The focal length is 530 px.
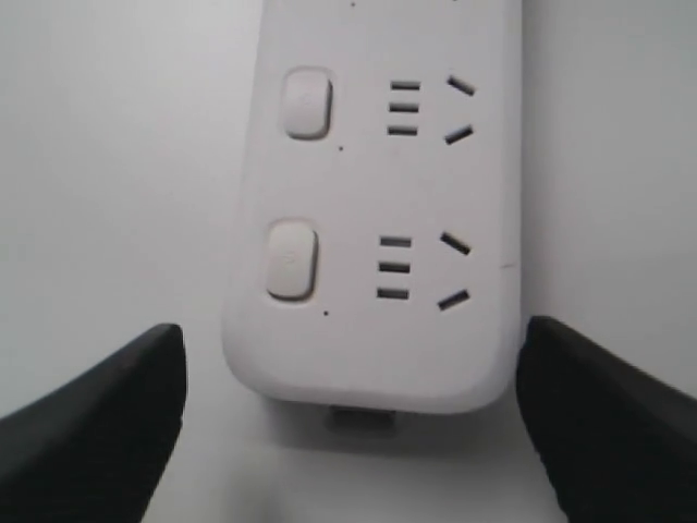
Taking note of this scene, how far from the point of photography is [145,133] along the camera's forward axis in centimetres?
17.2

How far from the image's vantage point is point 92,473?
79 mm

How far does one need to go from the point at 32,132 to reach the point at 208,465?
11.8cm

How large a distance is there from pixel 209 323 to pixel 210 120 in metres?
0.065

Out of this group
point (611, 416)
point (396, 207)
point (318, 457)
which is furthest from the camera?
point (318, 457)

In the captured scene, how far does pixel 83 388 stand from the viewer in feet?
0.281

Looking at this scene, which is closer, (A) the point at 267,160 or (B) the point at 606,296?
(A) the point at 267,160

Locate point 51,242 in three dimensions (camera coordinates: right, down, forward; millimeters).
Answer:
(-90, 2, 165)

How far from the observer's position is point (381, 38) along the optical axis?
13.7 cm

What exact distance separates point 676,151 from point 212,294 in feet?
0.479

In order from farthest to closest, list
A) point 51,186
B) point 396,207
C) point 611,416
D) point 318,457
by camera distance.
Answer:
point 51,186, point 318,457, point 396,207, point 611,416

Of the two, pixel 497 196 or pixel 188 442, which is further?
pixel 188 442

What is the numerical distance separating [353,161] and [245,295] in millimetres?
40

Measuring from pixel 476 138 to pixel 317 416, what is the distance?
85 mm

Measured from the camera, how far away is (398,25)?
0.452ft

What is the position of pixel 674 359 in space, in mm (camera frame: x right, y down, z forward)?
(91, 34, 150)

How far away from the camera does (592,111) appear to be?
16.8cm

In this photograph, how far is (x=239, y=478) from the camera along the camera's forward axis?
0.146m

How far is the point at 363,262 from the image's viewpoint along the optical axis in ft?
0.400

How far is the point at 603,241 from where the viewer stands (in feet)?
0.519

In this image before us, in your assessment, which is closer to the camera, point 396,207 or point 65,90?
point 396,207

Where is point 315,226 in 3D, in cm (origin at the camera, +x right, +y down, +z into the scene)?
(-0.7, -0.3, 12.4)

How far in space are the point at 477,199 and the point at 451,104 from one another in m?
0.025
